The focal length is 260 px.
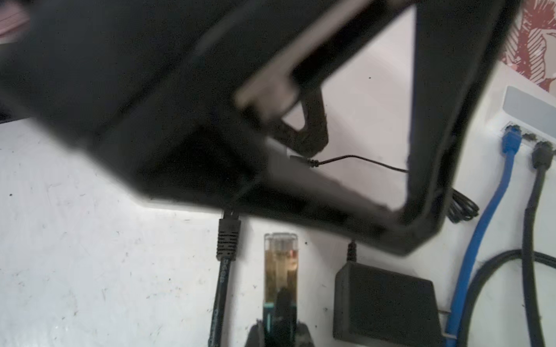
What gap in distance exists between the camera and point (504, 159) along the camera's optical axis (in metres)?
0.260

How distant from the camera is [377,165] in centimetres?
22.7

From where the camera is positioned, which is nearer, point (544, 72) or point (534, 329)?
point (534, 329)

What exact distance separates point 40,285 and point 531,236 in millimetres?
317

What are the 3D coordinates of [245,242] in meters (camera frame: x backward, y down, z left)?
(-0.168, 0.042, 0.021)

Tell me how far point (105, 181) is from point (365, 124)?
22.1 centimetres

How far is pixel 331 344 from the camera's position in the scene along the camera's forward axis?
0.140 meters

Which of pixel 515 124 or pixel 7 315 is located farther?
pixel 515 124

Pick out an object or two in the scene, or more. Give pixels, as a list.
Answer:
- blue cable [481,220]

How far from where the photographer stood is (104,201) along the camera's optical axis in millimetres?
169

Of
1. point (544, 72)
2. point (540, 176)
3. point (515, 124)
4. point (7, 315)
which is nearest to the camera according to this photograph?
point (7, 315)

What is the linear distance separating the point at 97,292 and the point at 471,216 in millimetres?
247

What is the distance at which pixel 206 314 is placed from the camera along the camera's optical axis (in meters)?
0.140

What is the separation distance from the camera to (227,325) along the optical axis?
0.454 ft

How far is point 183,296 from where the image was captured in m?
0.143

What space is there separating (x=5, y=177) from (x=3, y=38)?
6.54 inches

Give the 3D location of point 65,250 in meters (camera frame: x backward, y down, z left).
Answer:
(-0.148, 0.041, 0.121)

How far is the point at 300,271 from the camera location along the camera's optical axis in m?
0.162
